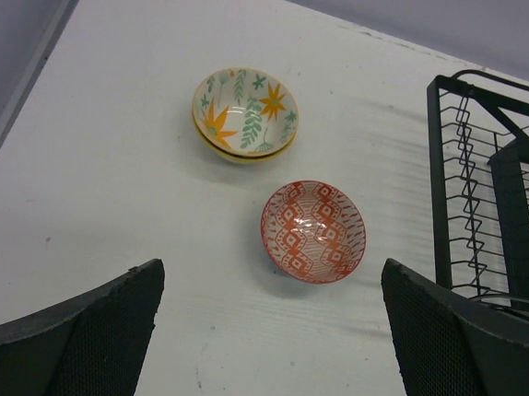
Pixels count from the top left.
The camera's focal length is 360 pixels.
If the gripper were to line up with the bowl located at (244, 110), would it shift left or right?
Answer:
That's left.
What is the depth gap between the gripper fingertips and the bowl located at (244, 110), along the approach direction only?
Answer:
About 33.2 cm.
